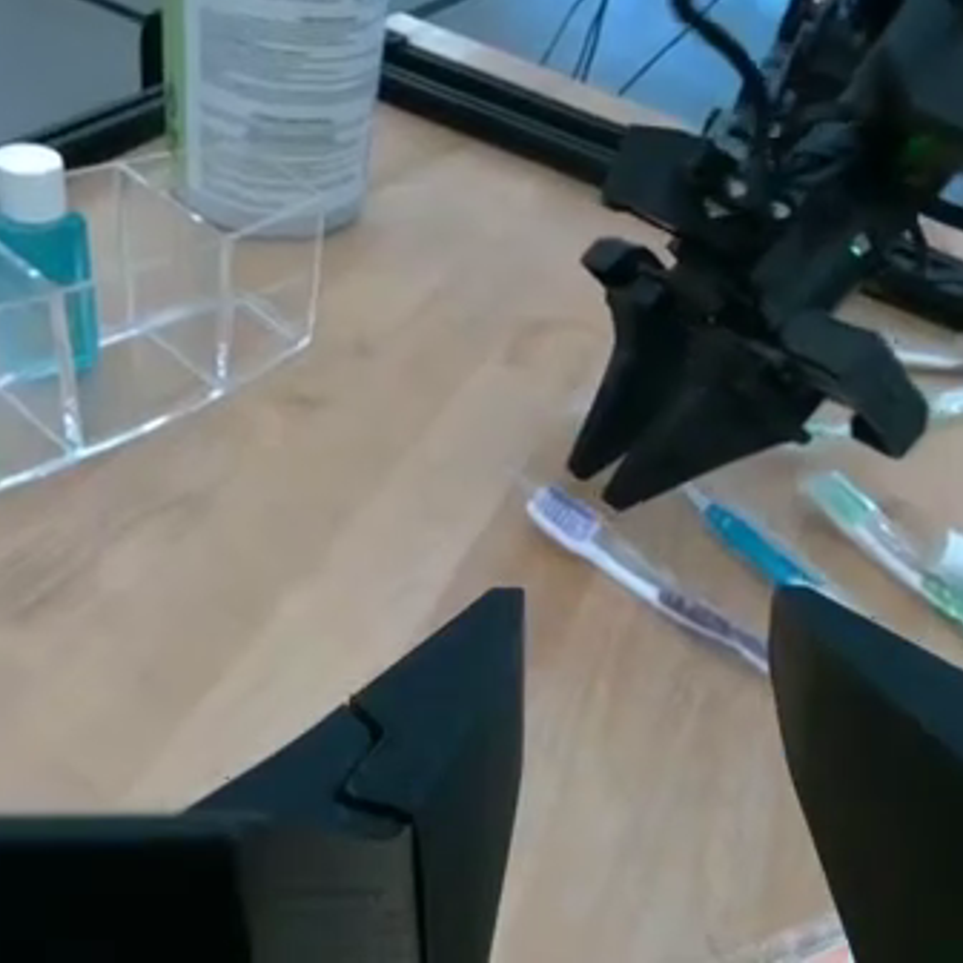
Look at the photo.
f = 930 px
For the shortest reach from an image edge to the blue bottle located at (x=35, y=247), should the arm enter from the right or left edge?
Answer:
Left
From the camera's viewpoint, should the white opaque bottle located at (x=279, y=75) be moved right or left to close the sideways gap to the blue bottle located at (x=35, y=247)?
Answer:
Left
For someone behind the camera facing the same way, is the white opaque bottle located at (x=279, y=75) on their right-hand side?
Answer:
No
